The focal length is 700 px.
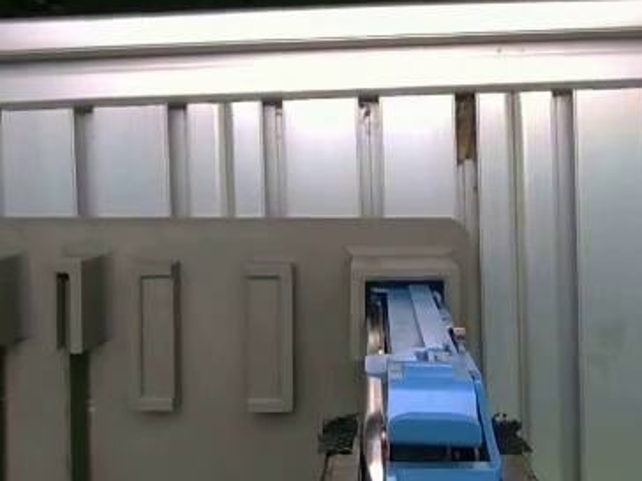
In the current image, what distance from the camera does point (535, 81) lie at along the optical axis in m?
0.277

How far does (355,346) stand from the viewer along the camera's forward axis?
248mm

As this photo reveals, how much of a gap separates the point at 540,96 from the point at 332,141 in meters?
0.088

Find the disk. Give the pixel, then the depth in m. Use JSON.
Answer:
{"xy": [411, 310], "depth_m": 0.210}

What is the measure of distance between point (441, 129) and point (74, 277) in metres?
0.154

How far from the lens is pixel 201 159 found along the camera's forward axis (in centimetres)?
29.2

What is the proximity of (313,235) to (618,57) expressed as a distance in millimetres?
145

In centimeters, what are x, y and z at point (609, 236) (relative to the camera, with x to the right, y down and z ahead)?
(11.9, -0.1, 28.1)

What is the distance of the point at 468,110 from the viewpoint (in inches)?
11.17

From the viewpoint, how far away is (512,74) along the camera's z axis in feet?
0.911

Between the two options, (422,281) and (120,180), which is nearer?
(422,281)

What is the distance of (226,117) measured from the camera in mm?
291

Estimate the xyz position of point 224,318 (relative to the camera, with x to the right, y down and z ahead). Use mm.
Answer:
(-38, 31, 287)

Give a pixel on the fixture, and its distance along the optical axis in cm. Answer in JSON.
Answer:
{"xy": [210, 261], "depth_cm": 28.5}

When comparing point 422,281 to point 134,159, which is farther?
point 134,159

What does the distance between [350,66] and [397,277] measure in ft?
0.305

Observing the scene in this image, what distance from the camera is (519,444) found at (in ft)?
0.479

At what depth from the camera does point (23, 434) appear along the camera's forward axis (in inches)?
11.78

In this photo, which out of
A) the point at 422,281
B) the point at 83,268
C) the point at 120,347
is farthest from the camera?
the point at 120,347
